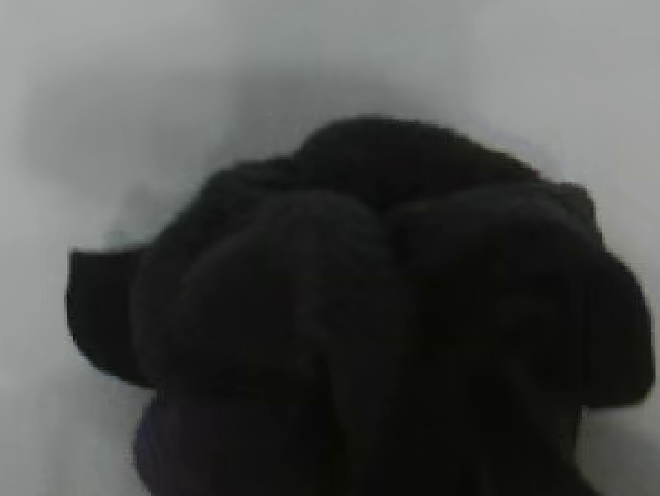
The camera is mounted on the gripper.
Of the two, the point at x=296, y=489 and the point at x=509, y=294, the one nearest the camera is the point at x=296, y=489.
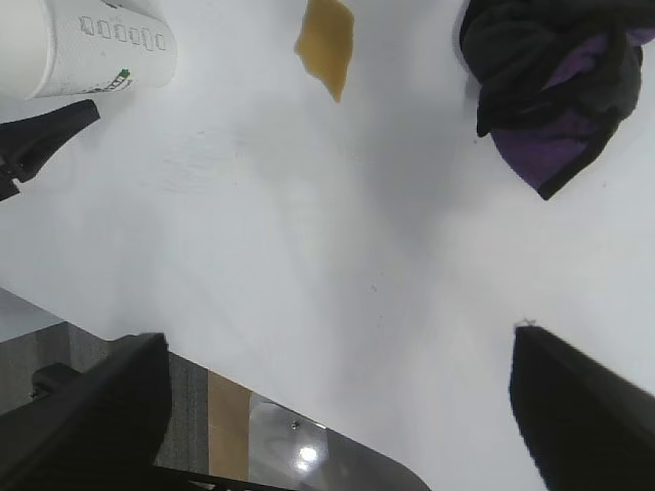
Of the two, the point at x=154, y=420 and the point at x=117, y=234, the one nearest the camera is the point at x=154, y=420.
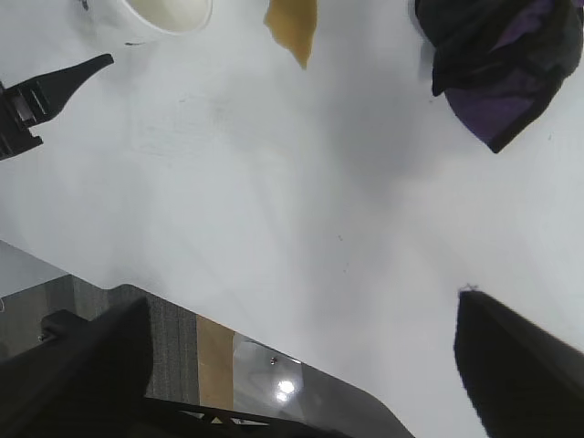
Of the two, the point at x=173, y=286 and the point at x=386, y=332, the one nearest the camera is the point at x=386, y=332.
